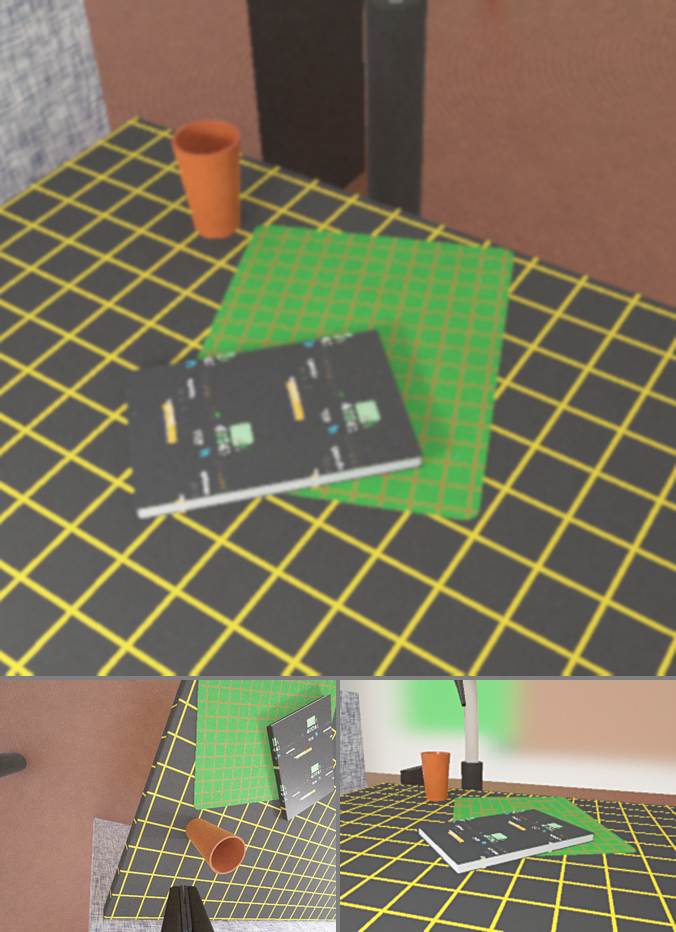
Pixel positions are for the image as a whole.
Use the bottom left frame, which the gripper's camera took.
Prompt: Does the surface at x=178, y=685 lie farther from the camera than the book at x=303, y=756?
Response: yes

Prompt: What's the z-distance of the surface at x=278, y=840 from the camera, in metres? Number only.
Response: 0.493

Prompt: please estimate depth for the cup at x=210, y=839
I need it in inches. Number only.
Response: 11.7

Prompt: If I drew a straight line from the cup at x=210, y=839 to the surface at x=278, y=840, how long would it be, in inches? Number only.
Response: 11.7

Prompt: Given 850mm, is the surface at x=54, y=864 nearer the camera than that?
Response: no

